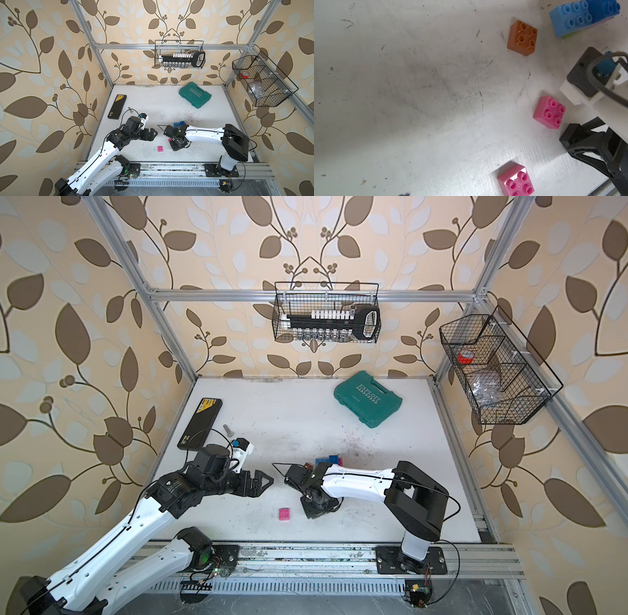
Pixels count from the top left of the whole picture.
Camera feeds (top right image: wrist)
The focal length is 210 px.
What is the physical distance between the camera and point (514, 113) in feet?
0.856

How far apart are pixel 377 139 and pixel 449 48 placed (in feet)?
0.371

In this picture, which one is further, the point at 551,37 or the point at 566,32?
the point at 551,37

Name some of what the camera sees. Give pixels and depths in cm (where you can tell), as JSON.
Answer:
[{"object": "orange brick", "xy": [522, 37], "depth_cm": 24.8}, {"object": "lime green brick", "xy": [571, 34]}]

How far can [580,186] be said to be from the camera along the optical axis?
0.919 feet

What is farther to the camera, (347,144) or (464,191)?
(464,191)

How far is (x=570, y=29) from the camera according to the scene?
0.234 meters

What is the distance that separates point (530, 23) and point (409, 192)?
0.240m

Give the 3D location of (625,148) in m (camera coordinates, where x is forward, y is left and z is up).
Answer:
(0.177, -0.151, -0.047)

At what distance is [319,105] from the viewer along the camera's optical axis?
213mm

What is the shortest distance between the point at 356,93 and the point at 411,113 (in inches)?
1.98

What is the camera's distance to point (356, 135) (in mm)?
218

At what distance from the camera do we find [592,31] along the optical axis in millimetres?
308

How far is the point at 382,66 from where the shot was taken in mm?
228

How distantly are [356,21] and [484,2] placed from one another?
138 mm

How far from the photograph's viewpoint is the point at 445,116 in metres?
0.239

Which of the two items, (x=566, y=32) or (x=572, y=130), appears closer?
(x=566, y=32)

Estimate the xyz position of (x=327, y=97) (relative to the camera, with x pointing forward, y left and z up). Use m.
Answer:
(0.215, 0.124, 0.002)
